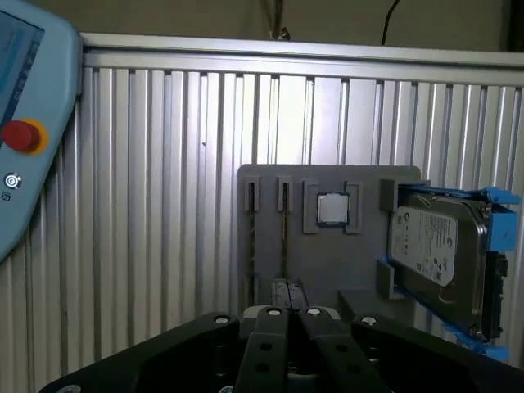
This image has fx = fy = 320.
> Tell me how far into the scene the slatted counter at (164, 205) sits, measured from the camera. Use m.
0.370m.
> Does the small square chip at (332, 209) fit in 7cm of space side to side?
Yes.
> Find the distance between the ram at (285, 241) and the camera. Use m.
0.364m.
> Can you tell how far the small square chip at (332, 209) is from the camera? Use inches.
13.9in.
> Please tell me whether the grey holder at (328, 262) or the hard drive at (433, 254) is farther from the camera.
The grey holder.
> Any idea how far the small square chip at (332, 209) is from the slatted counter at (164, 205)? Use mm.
189mm.
